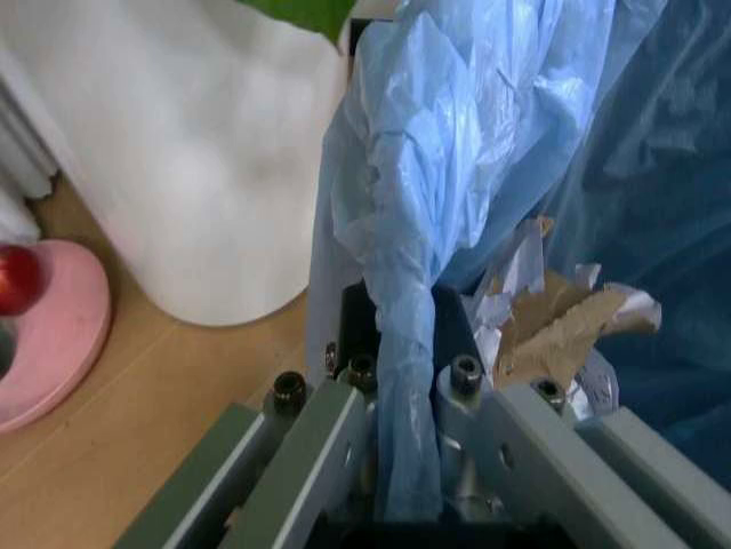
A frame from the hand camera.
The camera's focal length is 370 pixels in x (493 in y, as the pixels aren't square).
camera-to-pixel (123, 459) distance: 44.2 centimeters.
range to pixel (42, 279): 51.4 centimeters.
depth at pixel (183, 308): 49.2 centimeters.
